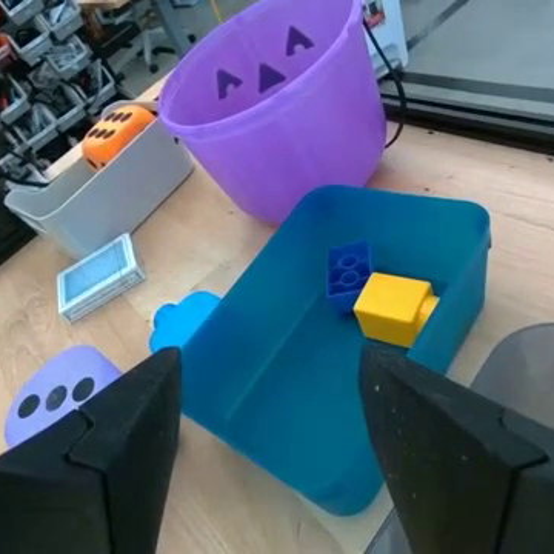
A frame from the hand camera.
Input: Which side edge of the frame is the yellow brick at (394, 305) closest to: right or left?
Output: right
Input: Viewing the camera frame through a mirror by mistake, on which side of the gripper would the yellow brick at (394, 305) seem to be, left or right?
Output: left
Input: If the left side of the image is trimmed away right up to the gripper, is the dark blue brick at (348, 270) removed?
Output: no
